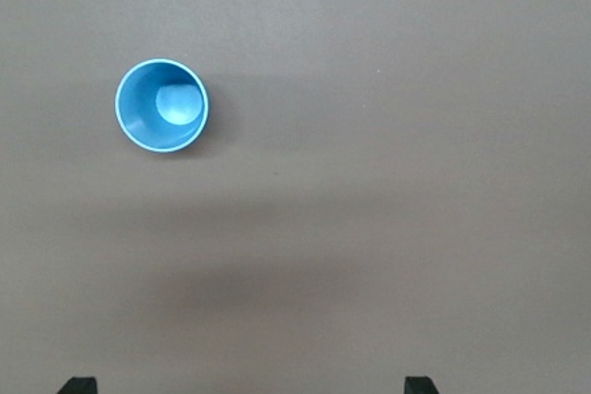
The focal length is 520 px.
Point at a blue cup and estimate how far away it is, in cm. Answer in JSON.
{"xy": [161, 99], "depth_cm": 53.9}
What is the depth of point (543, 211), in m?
0.584
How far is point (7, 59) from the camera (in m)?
0.518
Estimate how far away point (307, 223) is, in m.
0.575
